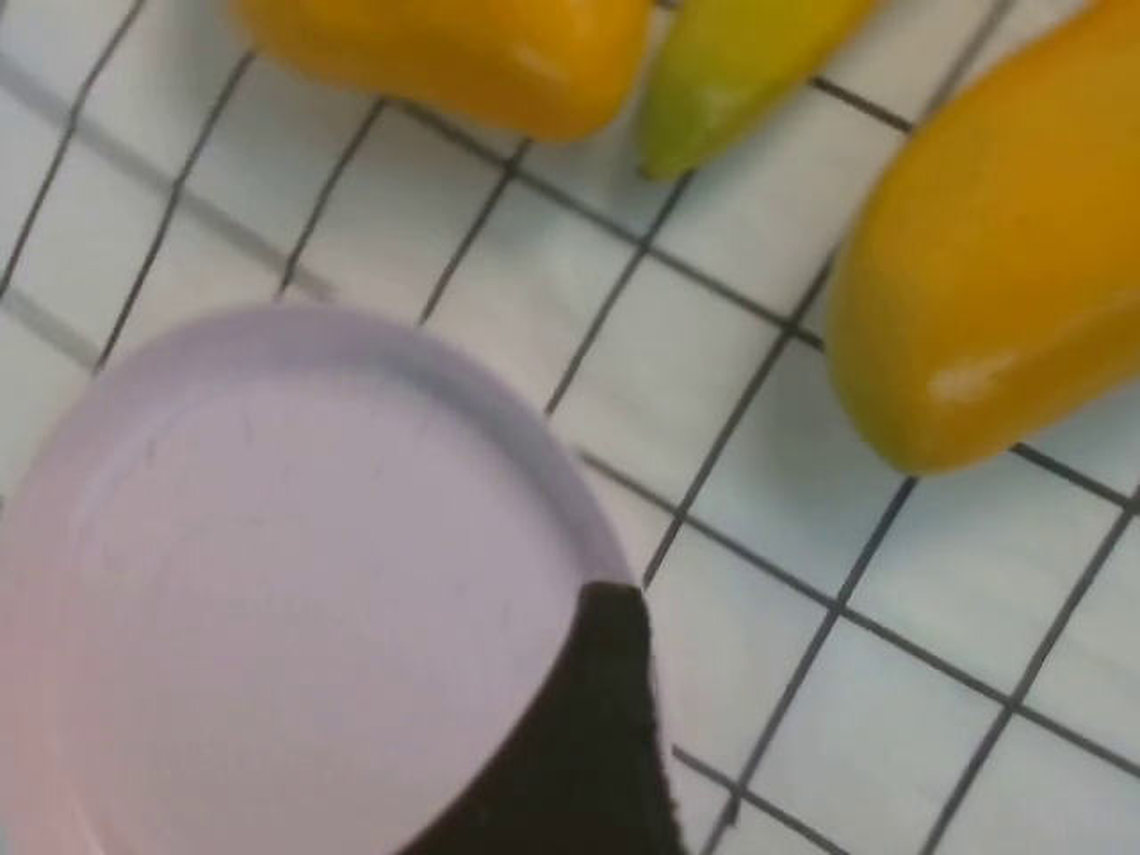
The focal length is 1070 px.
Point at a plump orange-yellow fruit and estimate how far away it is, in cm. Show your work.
Position in the image: (987, 294)
Edge pixels: (984, 79), (984, 456)
Size in the image = 456 - 79 = 377 px
Physical size: about 7.0 cm
Distance from the camera = focal length * physical size / size in the image = 1070 * 7.0 / 377 = 19.9 cm
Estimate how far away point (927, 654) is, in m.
0.23
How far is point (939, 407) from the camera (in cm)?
19.5
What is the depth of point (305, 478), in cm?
27.2
